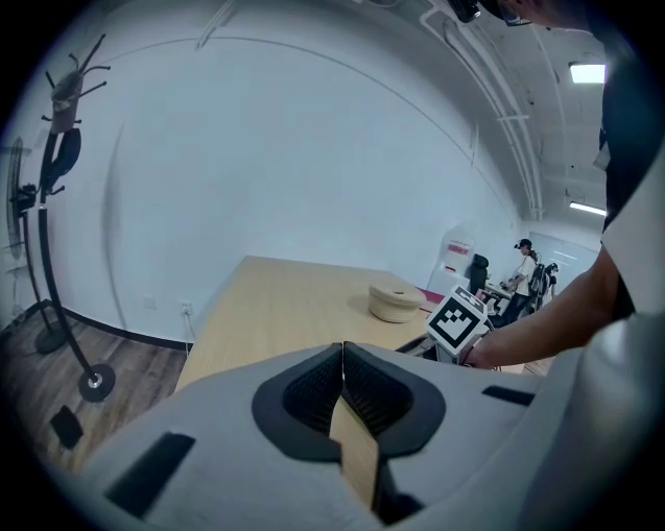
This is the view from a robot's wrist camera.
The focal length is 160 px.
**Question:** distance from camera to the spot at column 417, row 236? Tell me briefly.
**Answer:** It's about 123.9 cm away.

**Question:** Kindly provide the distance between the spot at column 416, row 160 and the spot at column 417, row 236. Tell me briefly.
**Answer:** That's roughly 62.9 cm.

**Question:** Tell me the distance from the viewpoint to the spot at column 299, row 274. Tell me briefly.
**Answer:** 73.1 cm.

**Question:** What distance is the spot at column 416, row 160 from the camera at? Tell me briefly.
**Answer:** Roughly 102.3 cm.

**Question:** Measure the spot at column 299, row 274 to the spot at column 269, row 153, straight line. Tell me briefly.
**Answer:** They're about 68.1 cm apart.

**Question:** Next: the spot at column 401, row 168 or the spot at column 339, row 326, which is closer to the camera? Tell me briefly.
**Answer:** Pretty sure it's the spot at column 339, row 326.

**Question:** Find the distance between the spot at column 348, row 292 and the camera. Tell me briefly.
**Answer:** Close to 64.4 cm.

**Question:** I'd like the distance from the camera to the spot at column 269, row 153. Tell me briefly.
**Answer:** 72.9 cm.

